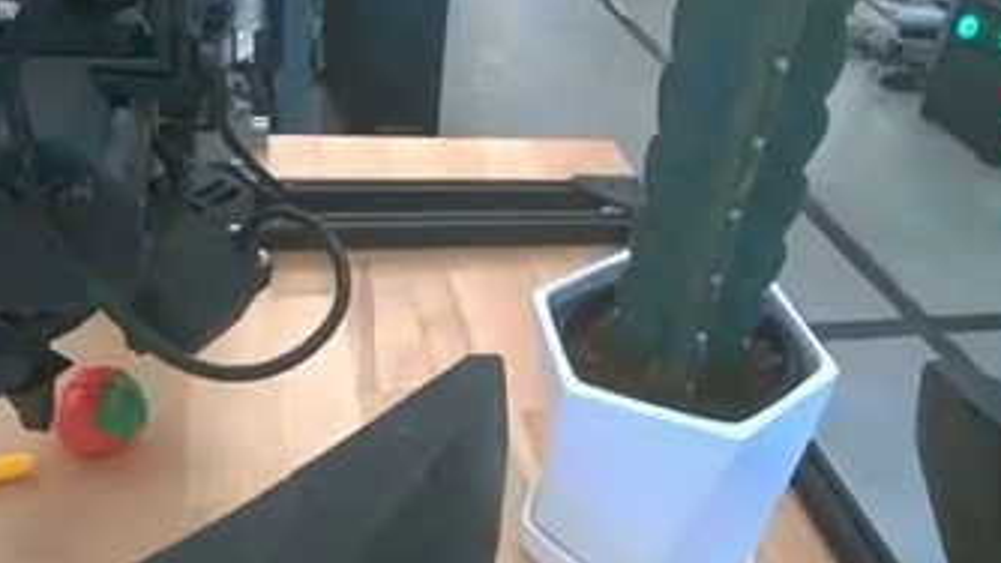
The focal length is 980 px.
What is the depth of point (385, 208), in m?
0.745
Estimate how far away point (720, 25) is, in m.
0.363
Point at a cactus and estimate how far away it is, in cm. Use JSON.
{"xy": [765, 7], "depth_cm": 35.2}
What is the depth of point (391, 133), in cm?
275.6
